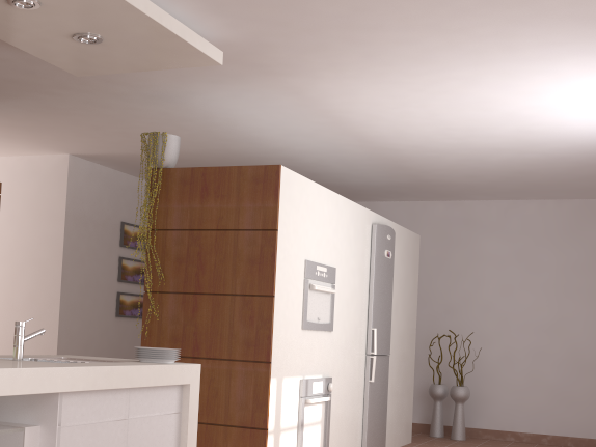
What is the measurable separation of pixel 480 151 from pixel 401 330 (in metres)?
1.86

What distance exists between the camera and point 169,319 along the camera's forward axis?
575 cm

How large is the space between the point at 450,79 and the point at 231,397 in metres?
2.29

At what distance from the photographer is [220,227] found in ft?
18.7

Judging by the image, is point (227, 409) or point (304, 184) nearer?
point (227, 409)

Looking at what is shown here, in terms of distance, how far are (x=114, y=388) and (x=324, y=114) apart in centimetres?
307

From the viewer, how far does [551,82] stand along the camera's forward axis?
5.46 m

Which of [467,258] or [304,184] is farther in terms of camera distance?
[467,258]

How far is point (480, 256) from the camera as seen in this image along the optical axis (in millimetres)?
9840

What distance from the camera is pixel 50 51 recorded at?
4.71m

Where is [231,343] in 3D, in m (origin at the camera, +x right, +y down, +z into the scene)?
(-0.41, 0.74, 5.58)

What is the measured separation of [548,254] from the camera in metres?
9.60

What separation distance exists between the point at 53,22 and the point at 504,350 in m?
6.66

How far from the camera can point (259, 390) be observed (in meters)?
5.47

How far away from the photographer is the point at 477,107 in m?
6.08

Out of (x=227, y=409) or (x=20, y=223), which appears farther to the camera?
(x=20, y=223)

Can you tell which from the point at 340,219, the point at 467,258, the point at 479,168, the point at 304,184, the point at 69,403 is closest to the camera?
the point at 69,403

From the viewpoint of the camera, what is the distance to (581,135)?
22.2ft

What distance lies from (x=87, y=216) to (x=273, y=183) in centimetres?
343

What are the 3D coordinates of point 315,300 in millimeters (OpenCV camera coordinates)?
(114, 518, 6188)

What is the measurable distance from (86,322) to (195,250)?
3.13 meters

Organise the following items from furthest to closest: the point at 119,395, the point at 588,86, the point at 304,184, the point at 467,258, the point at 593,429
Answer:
the point at 467,258 > the point at 593,429 > the point at 304,184 > the point at 588,86 > the point at 119,395

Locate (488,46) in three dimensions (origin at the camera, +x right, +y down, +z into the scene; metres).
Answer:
(0.97, -0.90, 4.85)
